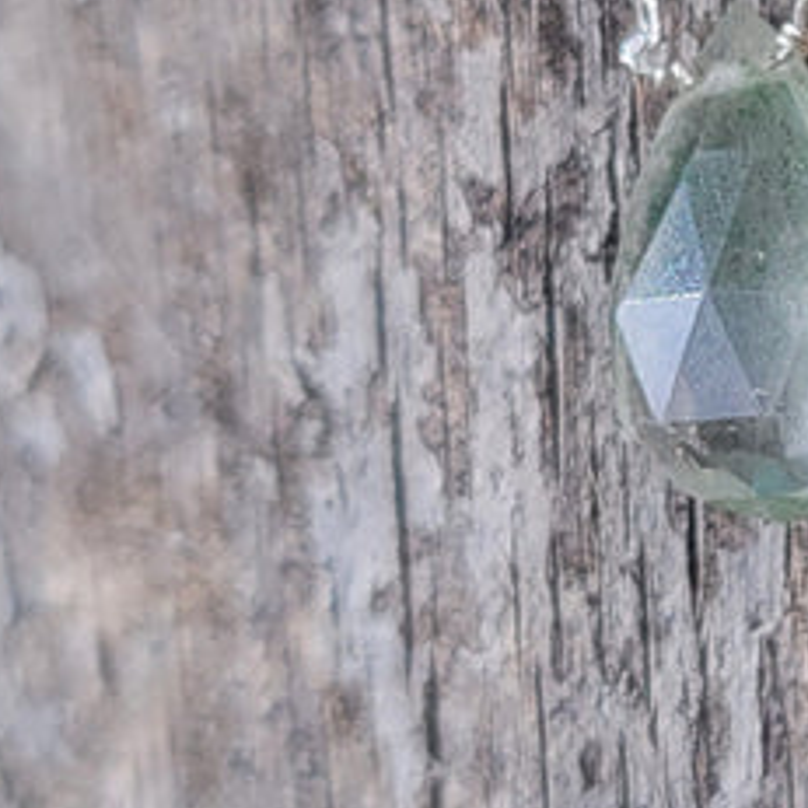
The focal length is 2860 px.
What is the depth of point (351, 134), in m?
0.08
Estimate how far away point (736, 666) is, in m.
0.08
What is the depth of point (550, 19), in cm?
7.9
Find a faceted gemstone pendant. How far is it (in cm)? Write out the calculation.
Pixel: (767, 295)
Opposite edges: (729, 12), (795, 515)
Apparent size = sqrt((795 - 729)^2 + (515 - 12)^2) = 507 px
Physical size: about 1.4 cm
Distance = focal length * physical size / apparent size = 2860 * 1.4 / 507 = 7.9 cm
